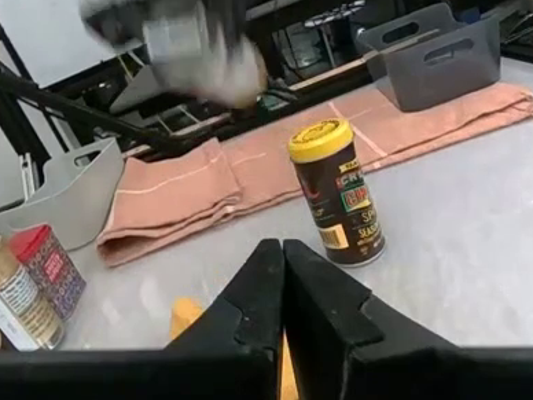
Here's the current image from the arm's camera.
Q1. How big is the yellow cap along its longest side?
A1. 0.046 m

Q2. Quick one: depth of the yellow cap?
A2. 0.318 m

